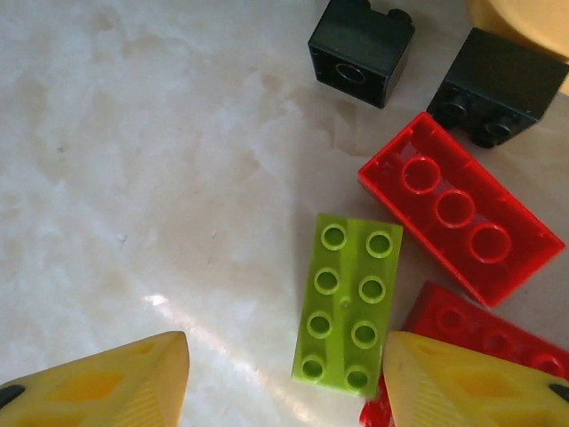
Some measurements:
Operator: Reading the image from its top edge downward, does the red brick @ x=458, y=213 come after the lime green brick @ x=347, y=307?
Robot: No
Operator: If the photo is flipped horizontally, on which side of the red brick @ x=458, y=213 would the lime green brick @ x=347, y=307 appear: right or left?
Robot: Right
Operator: If this photo were mirrored by mistake, on which side of the lime green brick @ x=347, y=307 would the red brick @ x=458, y=213 appear, left or right?
Robot: Left
